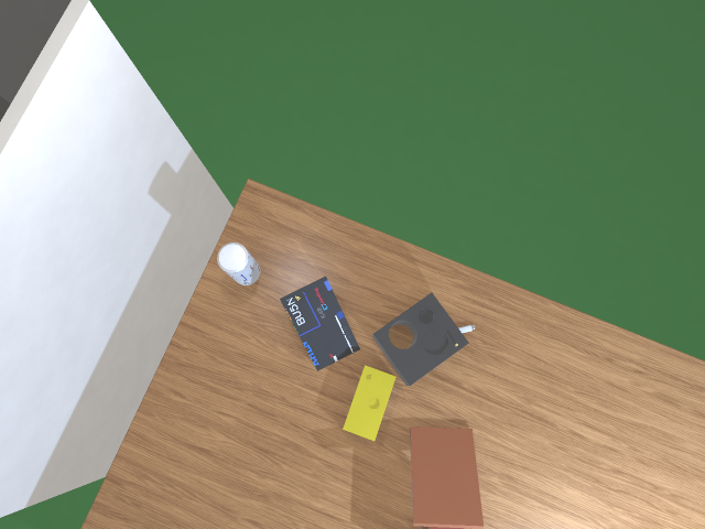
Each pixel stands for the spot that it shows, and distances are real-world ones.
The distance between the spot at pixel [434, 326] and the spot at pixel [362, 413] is 20.0 centimetres.
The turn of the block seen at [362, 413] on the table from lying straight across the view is 70 deg.
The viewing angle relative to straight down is 12 deg.
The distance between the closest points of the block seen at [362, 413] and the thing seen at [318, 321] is 3.0 centimetres.
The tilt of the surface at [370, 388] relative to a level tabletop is 0 deg.
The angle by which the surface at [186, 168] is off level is 90 deg.
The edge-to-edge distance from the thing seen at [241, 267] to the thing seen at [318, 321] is 7.5 centimetres.
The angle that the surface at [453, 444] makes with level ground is 31 deg.
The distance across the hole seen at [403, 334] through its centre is 5.0 centimetres.
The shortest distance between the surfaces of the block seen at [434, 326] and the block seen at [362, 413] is 0.7 centimetres.
